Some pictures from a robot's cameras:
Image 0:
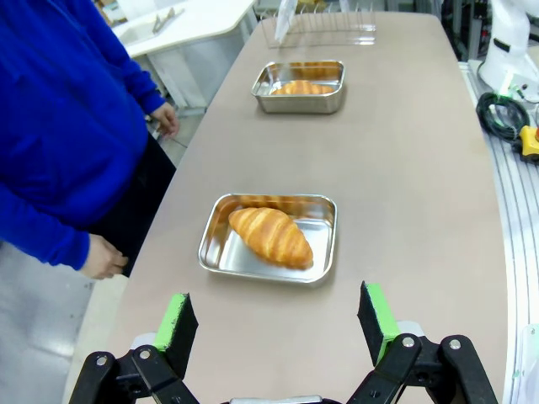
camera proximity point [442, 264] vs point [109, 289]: Point [442, 264].
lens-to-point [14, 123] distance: 33 cm.
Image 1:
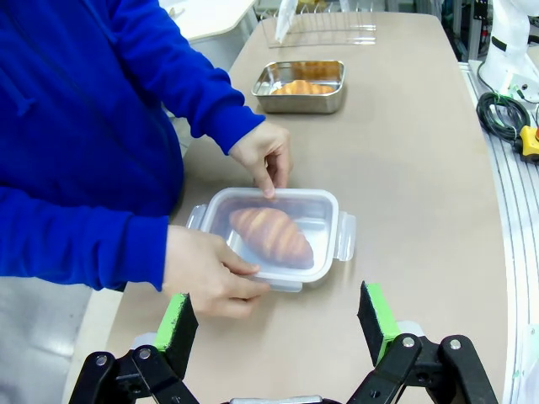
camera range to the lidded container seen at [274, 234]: 40 cm.
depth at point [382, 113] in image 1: 55 cm.
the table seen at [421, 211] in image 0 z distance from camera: 42 cm.
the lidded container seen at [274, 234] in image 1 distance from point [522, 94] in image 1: 81 cm.
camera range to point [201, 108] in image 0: 221 cm.
